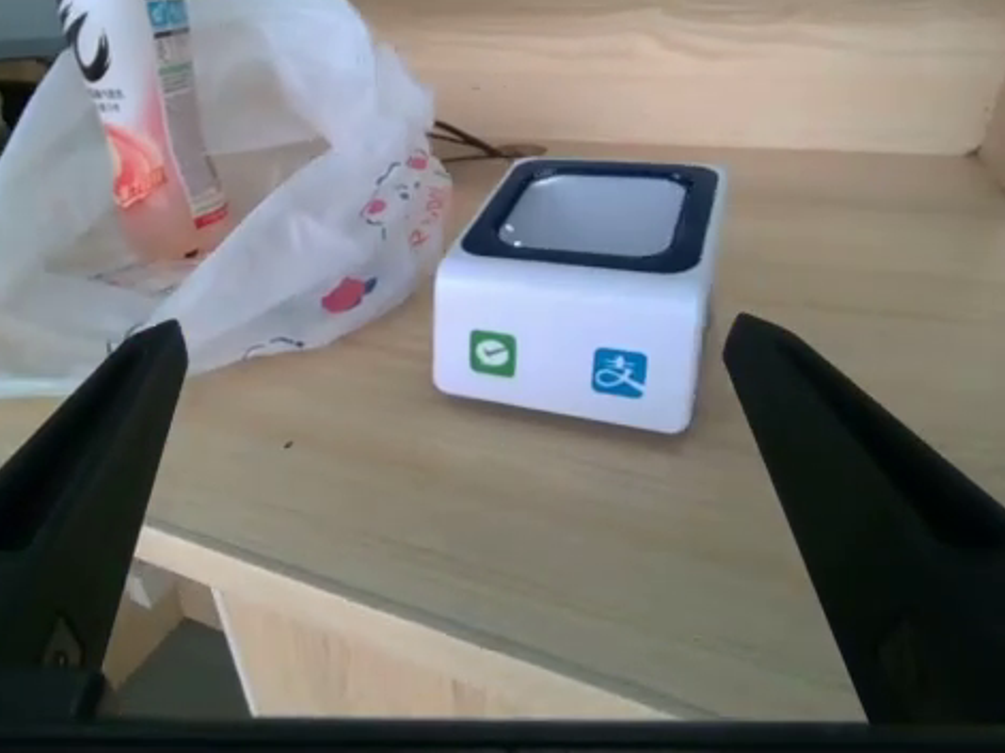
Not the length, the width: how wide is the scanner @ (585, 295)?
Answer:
9.7 cm
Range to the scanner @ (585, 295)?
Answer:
24.9 cm
